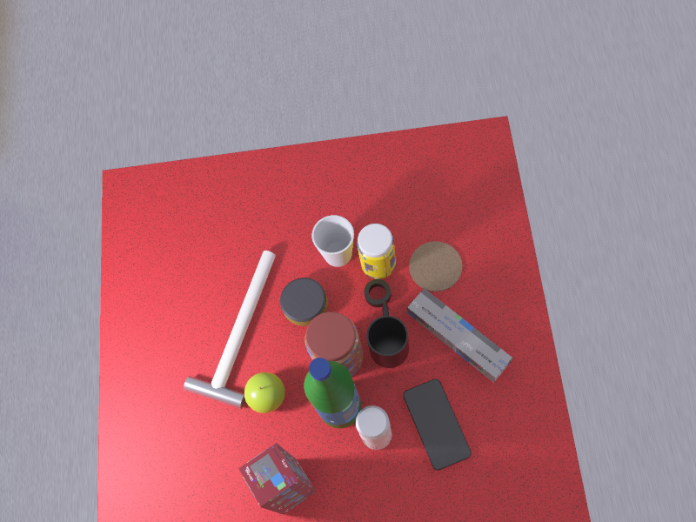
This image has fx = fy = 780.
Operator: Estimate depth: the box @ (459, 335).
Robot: The box @ (459, 335) sits about 137 cm away.
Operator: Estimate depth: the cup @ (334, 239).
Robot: The cup @ (334, 239) sits about 148 cm away.
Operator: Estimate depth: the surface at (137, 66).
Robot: The surface at (137, 66) sits about 278 cm away.
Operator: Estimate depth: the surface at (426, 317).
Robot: The surface at (426, 317) sits about 138 cm away.
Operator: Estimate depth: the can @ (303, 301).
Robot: The can @ (303, 301) sits about 142 cm away.
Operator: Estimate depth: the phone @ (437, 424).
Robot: The phone @ (437, 424) sits about 135 cm away.
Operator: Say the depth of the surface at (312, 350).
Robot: About 127 cm.
